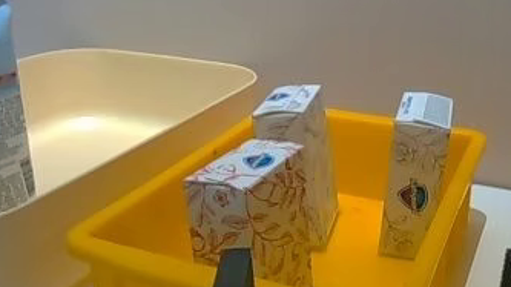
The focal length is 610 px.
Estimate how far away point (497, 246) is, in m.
0.439
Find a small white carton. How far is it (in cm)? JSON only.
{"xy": [422, 123], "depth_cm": 37.0}
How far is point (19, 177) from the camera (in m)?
0.396
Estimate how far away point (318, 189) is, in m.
0.403
